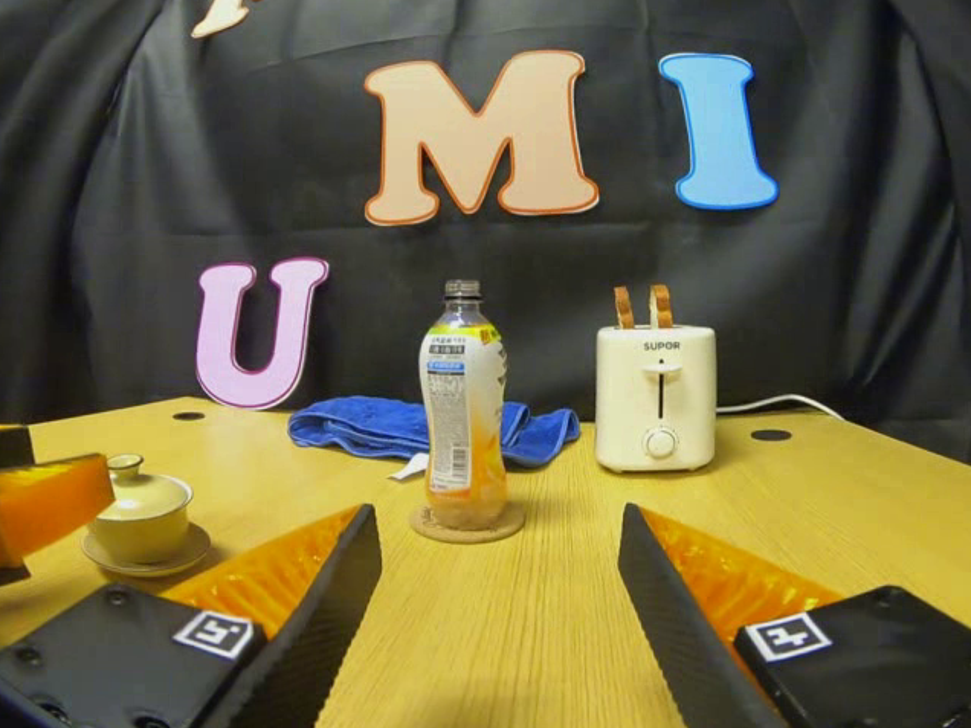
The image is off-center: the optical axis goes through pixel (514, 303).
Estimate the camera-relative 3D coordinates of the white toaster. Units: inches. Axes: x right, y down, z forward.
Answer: (5.4, 2.4, 18.5)
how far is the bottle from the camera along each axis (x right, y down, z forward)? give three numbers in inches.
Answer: (-1.5, 1.9, 13.6)
